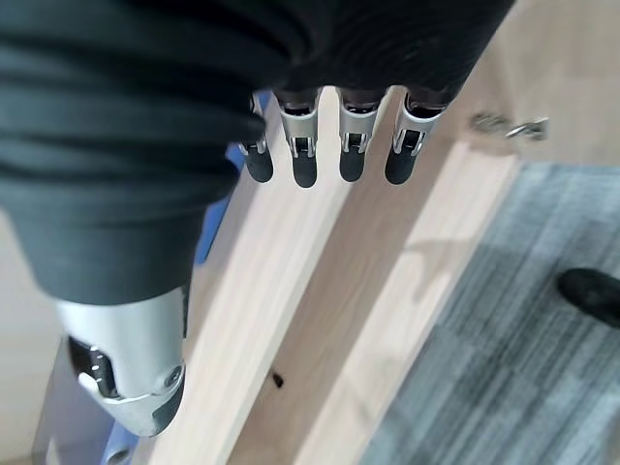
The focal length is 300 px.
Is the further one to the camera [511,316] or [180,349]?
[511,316]

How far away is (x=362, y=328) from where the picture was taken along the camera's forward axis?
0.61 meters

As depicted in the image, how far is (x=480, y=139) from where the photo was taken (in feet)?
1.58

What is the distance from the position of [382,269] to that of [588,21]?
0.43 meters

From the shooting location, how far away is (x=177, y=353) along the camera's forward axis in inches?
3.10

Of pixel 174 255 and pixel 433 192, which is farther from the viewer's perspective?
pixel 433 192

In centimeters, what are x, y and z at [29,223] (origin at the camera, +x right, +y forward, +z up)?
(-4.1, 4.7, 0.4)

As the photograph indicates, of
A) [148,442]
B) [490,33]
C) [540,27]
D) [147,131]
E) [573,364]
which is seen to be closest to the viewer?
[147,131]

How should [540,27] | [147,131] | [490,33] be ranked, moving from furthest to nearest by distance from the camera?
[540,27] → [490,33] → [147,131]

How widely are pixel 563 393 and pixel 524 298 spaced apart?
154mm

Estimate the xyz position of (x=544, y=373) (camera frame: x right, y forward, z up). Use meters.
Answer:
(0.406, 0.494, -0.206)

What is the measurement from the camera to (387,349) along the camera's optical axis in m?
0.58

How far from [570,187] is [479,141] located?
177 mm

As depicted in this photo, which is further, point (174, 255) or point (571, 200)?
point (571, 200)

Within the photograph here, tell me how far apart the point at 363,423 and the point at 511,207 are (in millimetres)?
487

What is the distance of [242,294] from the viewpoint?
11.36 inches

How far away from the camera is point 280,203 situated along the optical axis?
0.27 metres

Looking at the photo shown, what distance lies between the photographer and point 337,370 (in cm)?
63.3

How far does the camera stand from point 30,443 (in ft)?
1.61

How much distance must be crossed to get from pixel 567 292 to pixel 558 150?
0.22m

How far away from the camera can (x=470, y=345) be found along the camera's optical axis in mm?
562

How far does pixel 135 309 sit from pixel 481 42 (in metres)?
0.09

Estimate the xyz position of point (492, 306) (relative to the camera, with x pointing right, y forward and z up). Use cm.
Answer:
(35.4, 54.9, -10.7)
